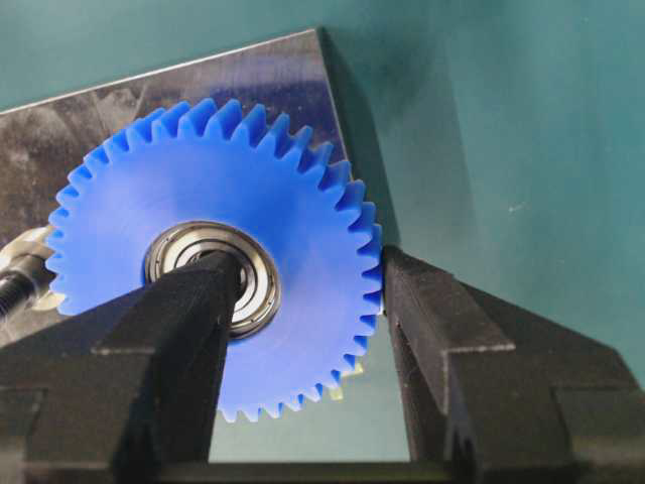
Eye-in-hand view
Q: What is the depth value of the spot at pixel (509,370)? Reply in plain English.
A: Roughly 0.084 m from the viewpoint.
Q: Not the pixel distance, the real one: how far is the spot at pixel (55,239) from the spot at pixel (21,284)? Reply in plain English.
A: About 0.052 m apart.
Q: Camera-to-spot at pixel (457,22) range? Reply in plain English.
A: Close to 0.221 m.
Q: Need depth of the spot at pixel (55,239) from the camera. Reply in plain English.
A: It's 0.156 m away.
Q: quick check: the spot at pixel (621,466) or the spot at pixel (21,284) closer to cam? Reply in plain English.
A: The nearer one is the spot at pixel (621,466).
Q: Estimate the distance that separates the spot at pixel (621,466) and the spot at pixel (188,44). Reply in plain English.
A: The distance is about 0.198 m.
